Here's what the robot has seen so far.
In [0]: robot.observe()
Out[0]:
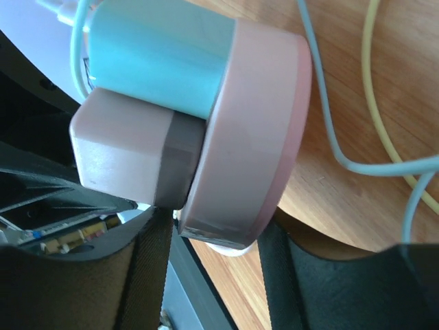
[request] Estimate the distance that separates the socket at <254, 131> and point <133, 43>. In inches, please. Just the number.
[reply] 2
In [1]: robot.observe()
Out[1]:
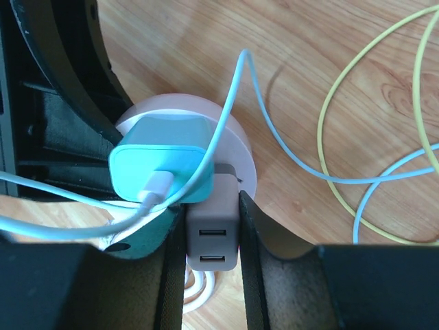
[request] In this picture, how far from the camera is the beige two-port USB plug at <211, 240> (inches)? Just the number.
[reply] 5
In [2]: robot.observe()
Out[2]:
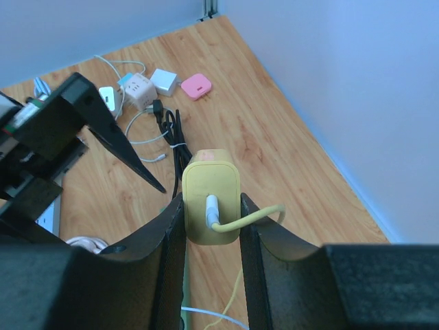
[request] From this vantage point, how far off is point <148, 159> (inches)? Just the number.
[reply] 23
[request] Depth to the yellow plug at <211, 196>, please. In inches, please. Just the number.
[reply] 5
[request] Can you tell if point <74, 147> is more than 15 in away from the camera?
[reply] No
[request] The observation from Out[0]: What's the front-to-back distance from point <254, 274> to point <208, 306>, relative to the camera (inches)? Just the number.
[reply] 5
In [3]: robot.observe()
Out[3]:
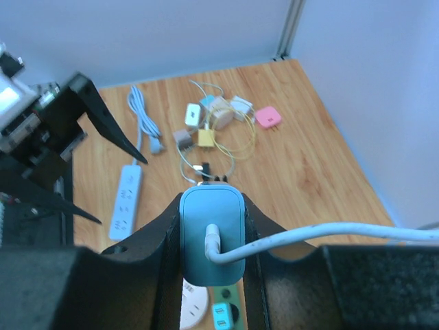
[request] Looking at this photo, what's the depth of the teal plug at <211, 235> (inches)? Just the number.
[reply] 4
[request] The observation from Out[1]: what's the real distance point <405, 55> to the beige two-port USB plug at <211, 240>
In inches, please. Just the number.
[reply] 6
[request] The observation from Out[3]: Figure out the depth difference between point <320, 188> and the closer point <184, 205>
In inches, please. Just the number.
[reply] 21
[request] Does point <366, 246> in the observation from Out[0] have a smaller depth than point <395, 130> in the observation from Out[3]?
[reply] Yes
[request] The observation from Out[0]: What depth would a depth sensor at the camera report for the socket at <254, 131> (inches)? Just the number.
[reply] 3
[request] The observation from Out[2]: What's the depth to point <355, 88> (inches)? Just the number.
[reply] 18
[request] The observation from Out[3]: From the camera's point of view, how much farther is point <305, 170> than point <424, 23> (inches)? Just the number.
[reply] 8
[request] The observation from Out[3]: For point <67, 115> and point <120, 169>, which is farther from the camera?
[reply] point <120, 169>
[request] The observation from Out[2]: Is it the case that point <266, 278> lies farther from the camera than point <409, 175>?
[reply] No
